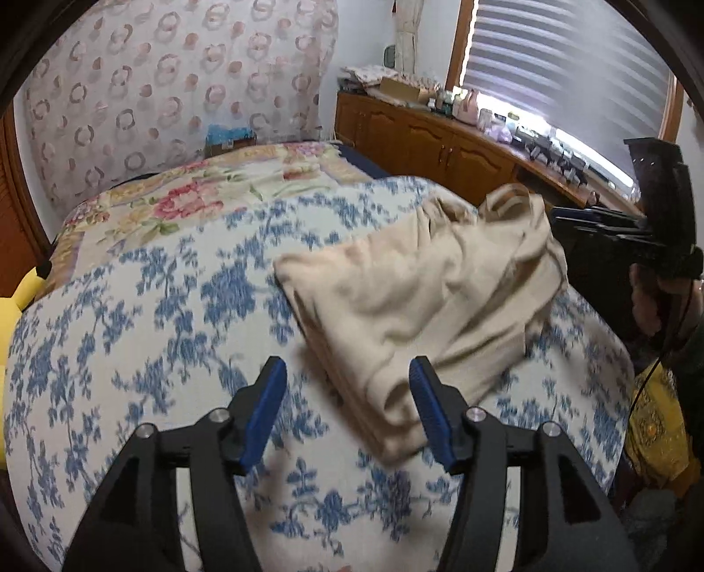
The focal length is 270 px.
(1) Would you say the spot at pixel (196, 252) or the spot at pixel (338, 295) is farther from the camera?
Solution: the spot at pixel (196, 252)
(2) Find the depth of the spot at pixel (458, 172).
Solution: 128.4 centimeters
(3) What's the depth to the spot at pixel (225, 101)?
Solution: 137.4 centimeters
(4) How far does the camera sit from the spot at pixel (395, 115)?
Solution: 146.2 centimeters
